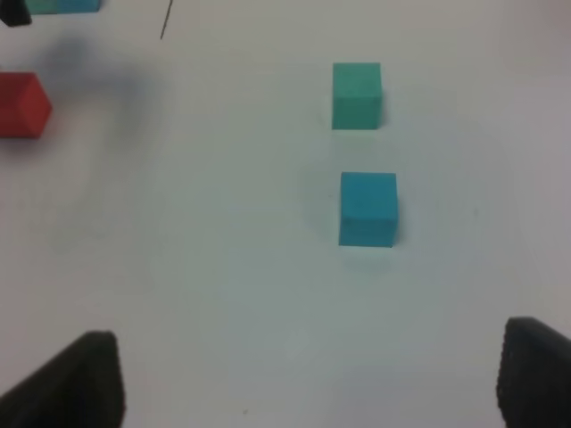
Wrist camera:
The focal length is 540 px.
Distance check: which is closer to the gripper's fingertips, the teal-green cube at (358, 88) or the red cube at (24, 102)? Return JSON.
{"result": "teal-green cube"}

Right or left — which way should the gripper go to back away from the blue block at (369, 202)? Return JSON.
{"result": "left"}

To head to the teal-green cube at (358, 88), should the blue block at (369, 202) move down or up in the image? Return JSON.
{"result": "up"}

